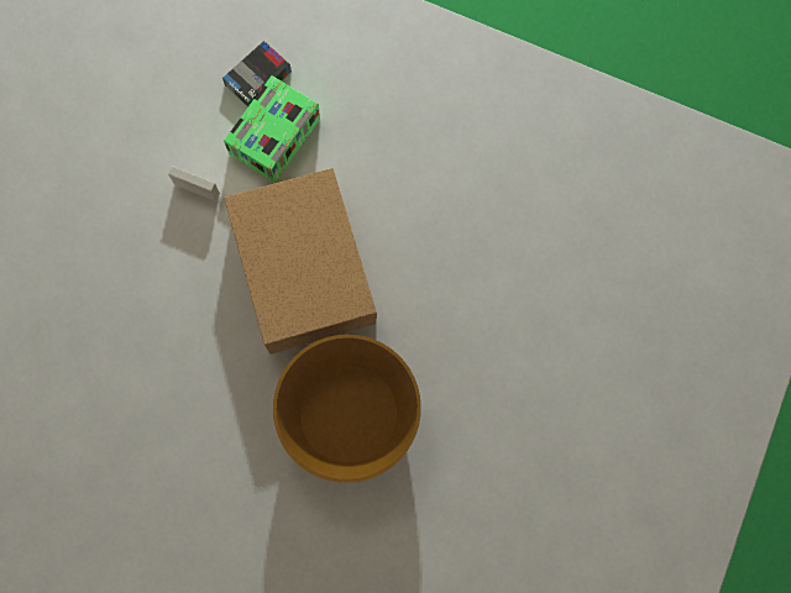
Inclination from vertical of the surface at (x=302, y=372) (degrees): 18
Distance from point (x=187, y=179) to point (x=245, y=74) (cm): 15.6
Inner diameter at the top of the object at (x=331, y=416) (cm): 15.0
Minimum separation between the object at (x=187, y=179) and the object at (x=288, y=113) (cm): 4.7
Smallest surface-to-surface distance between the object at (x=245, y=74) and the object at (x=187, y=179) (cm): 11.4
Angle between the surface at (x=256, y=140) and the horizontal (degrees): 0
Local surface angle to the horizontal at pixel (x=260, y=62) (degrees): 0
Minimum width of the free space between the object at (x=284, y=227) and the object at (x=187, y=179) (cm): 2.6
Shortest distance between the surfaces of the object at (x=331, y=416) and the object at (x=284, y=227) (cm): 1.3
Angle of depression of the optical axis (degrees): 77
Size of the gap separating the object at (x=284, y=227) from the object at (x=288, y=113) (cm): 2.5
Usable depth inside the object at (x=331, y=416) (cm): 6.8
